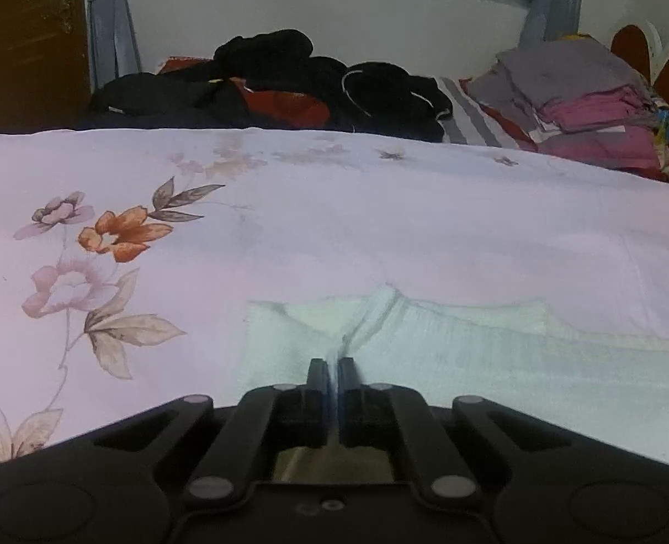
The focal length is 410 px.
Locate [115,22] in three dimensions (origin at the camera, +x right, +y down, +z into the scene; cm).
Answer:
(-91.6, -104.5, 130.4)

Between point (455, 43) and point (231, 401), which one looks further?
point (455, 43)

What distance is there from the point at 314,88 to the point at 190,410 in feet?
3.48

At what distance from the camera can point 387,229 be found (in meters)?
0.24

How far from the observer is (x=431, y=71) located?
1.58 metres

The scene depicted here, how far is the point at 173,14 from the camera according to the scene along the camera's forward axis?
1408 mm

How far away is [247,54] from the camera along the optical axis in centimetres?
112.7

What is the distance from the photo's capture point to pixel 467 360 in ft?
0.56

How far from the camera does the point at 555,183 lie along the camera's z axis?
302mm

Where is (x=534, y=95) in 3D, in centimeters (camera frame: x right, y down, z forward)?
(64.4, -56.9, 112.3)

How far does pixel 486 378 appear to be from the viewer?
6.42 inches

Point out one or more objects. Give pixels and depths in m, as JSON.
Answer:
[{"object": "pink floral bedspread", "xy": [344, 230], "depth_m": 0.237}, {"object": "small cream-white knitted garment", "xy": [482, 357], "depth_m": 0.172}]

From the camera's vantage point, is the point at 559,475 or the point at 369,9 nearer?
the point at 559,475

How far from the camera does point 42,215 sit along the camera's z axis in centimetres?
23.0

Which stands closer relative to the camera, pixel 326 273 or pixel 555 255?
pixel 326 273

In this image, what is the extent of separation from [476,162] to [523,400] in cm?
23.0

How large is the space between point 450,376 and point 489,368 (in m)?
0.02

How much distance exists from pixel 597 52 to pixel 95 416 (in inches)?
65.72
